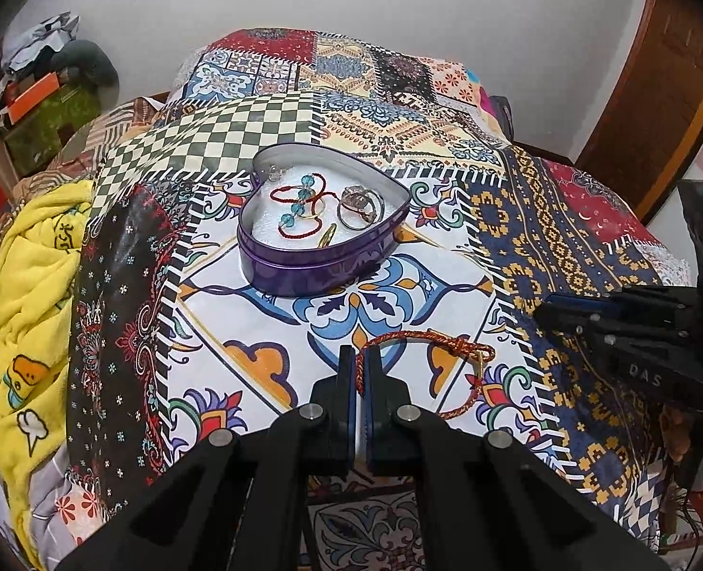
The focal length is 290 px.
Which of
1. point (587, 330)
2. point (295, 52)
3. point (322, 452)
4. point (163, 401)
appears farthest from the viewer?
point (295, 52)

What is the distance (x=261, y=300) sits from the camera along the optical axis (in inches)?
5.64

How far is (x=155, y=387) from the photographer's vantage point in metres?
0.114

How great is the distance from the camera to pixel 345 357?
110 mm

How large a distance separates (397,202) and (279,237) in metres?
0.073

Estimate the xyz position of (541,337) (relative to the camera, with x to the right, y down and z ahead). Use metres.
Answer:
(0.126, 0.035, 0.161)

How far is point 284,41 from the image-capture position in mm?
486

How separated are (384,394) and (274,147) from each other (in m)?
0.163

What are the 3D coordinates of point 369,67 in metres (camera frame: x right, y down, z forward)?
(0.036, -0.487, 0.518)

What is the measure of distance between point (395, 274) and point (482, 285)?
0.198 ft

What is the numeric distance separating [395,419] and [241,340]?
0.266 feet

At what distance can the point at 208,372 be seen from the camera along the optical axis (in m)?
0.116

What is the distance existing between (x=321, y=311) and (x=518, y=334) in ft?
0.399

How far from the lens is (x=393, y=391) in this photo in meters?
0.091

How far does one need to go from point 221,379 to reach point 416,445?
0.088m

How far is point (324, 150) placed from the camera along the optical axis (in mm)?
182

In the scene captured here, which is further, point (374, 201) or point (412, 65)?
point (412, 65)

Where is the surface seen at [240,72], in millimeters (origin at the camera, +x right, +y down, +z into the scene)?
(-222, -416, 429)

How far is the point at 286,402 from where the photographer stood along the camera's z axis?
111 millimetres

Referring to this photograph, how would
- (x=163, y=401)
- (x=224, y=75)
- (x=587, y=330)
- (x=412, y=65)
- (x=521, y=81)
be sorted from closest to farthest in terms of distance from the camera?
1. (x=163, y=401)
2. (x=587, y=330)
3. (x=224, y=75)
4. (x=412, y=65)
5. (x=521, y=81)

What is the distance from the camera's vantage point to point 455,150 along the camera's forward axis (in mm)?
238

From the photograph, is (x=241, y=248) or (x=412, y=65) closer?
(x=241, y=248)

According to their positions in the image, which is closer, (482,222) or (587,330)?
(587,330)
